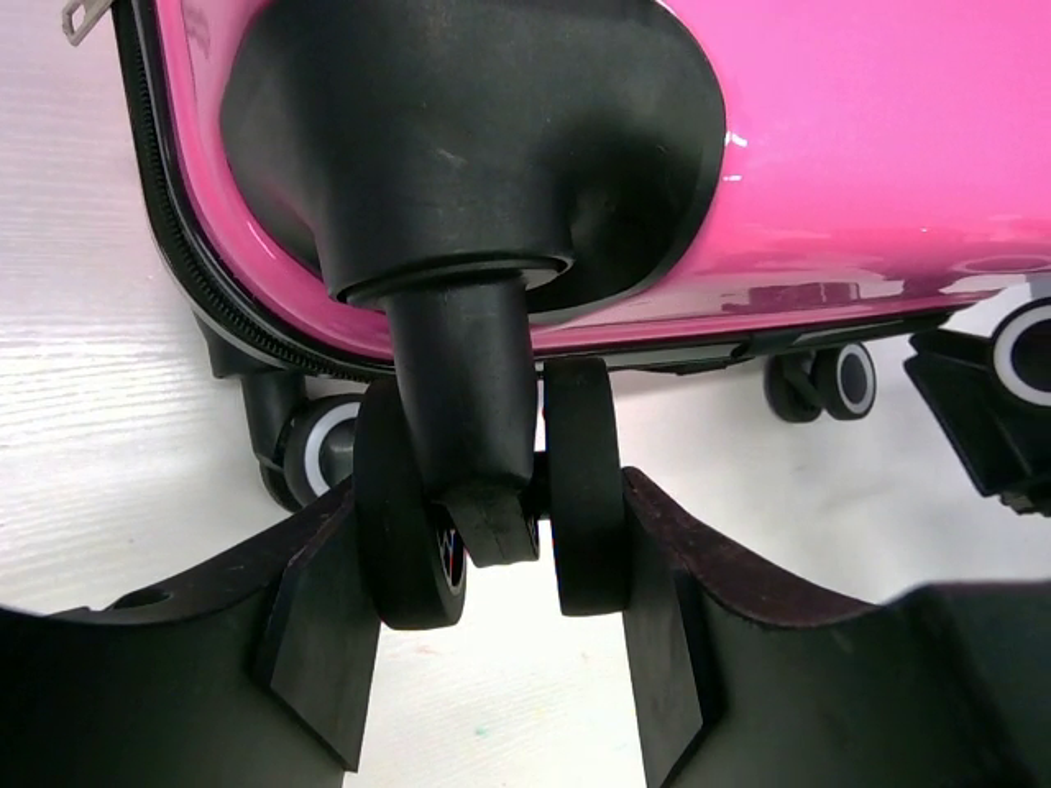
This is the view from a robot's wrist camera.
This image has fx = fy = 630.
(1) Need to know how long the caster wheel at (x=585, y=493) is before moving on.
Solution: 48 millimeters
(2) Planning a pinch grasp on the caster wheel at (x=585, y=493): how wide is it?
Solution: 14 millimeters
